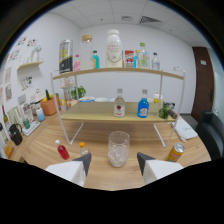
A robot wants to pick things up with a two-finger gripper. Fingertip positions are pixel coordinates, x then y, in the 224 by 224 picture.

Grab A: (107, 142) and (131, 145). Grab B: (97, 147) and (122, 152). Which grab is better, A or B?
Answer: A

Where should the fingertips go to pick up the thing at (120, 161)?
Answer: [[105, 143], [132, 144]]

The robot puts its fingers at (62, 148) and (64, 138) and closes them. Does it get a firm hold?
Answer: No

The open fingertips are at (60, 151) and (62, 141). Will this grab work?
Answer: Yes

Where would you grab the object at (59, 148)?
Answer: [[56, 149], [64, 145]]

